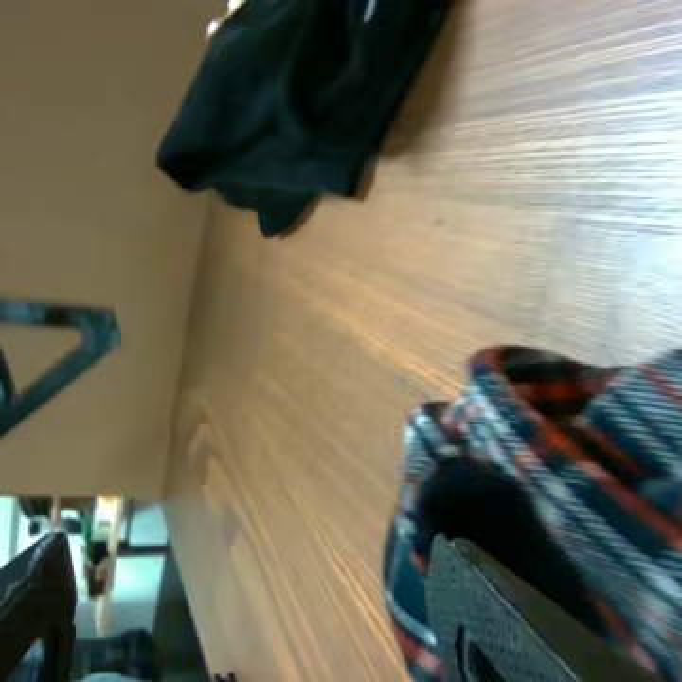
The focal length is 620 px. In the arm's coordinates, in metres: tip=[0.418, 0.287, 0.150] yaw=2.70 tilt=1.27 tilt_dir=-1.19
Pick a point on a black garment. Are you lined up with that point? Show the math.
Black garment: pixel (313, 63)
Going straight down, the gripper lands at: (596, 555)
Error right in the picture ~ -0.178 m
Error up in the picture ~ 0.265 m
Picture right, in the arm's axes = (cos(yaw), sin(yaw)) = (cos(2.70), sin(2.70)) = (-0.904, 0.427)
Picture up, in the arm's axes = (-sin(yaw), cos(yaw)) = (-0.427, -0.904)
Move = error right * picture right + error up * picture up = -0.178 * (-0.904, 0.427) + 0.265 * (-0.427, -0.904) = (0.048, -0.316) m
Target = tip + move = (0.418, 0.287) + (0.048, -0.316) = (0.466, -0.029) m
Distance to move = sqrt(0.048**2 + (-0.316)**2) = 0.320 m
Lined up (within 0.02 m)? 0.320 >= 0.02, so no
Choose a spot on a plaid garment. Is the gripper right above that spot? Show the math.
Plaid garment: pixel (637, 448)
Going straight down, the gripper lands at: (596, 555)
Error right in the picture ~ 0.000 m
Error up in the picture ~ 0.021 m
Picture right, in the arm's axes = (cos(yaw), sin(yaw)) = (cos(2.70), sin(2.70)) = (-0.904, 0.427)
Picture up, in the arm's axes = (-sin(yaw), cos(yaw)) = (-0.427, -0.904)
Move = error right * picture right + error up * picture up = 0.000 * (-0.904, 0.427) + 0.021 * (-0.427, -0.904) = (-0.009, -0.019) m
Target = tip + move = (0.418, 0.287) + (-0.009, -0.019) = (0.409, 0.268) m
Distance to move = sqrt((-0.009)**2 + (-0.019)**2) = 0.021 m
Lined up (within 0.02 m)? 0.021 >= 0.02, so no
